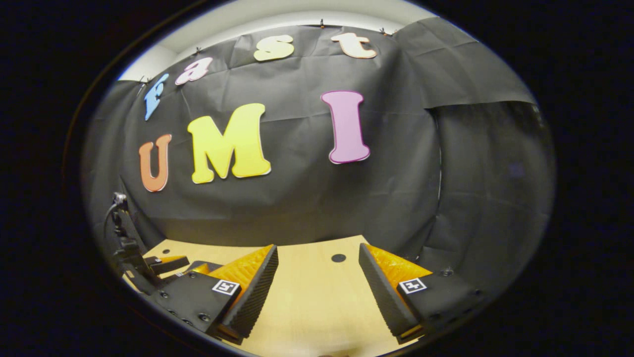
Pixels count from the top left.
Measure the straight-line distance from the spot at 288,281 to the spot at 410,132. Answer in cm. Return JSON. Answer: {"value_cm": 80.1}
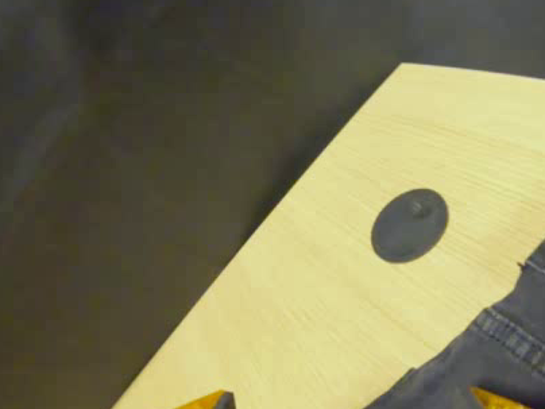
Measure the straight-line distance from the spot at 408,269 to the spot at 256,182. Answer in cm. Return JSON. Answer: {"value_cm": 17.8}
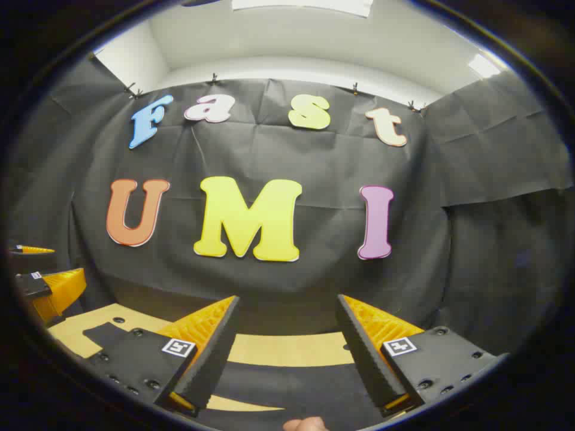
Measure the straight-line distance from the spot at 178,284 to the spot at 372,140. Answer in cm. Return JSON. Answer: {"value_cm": 105.3}
